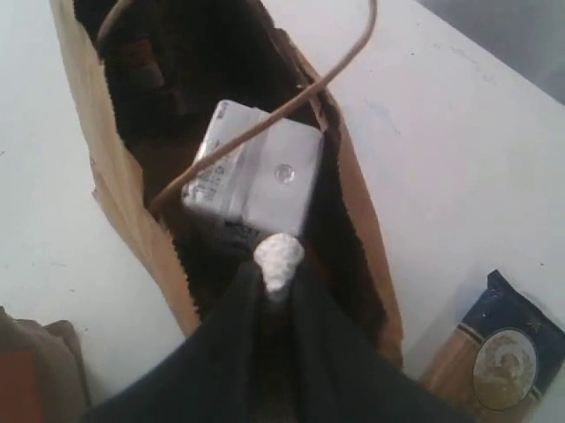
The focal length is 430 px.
Q: Pixel (463, 271) or pixel (436, 33), farther from camera? Answer in JSON.
A: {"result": "pixel (436, 33)"}
Q: Pixel (39, 186) or pixel (512, 104), farther from camera? Answer in JSON.
A: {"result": "pixel (512, 104)"}
Q: Pixel (145, 301) or pixel (212, 195), farther from camera? Answer in JSON.
A: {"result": "pixel (145, 301)"}
Q: How far away does pixel (509, 393) sit from the point where this was shot? Report lengths in mm. Answer in JSON.
A: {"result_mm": 352}
Q: How far apart, point to point, are pixel (512, 104) and pixel (463, 271)? Report lengths in mm. Answer in JSON.
A: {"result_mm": 214}
